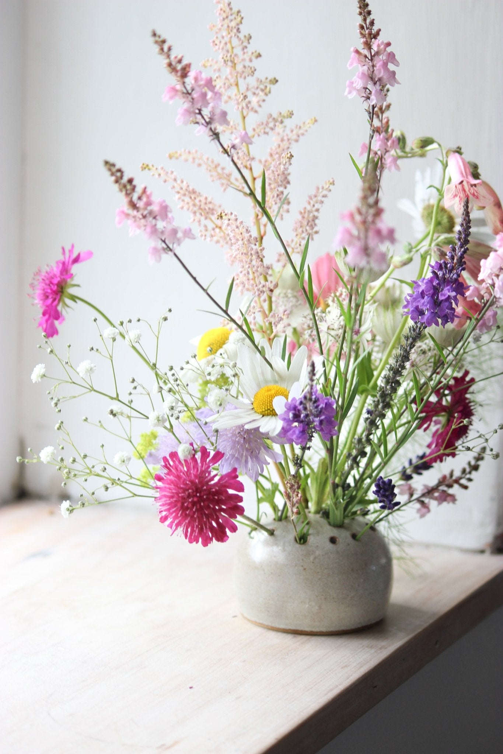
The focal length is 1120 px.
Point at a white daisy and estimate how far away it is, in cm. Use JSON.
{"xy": [264, 387], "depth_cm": 64.0}
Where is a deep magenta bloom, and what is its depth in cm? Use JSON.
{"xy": [198, 497], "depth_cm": 61.5}
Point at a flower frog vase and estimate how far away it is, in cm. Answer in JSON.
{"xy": [314, 577], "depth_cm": 69.2}
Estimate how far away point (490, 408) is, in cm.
87.9
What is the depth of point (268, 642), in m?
0.71
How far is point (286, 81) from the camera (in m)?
0.96
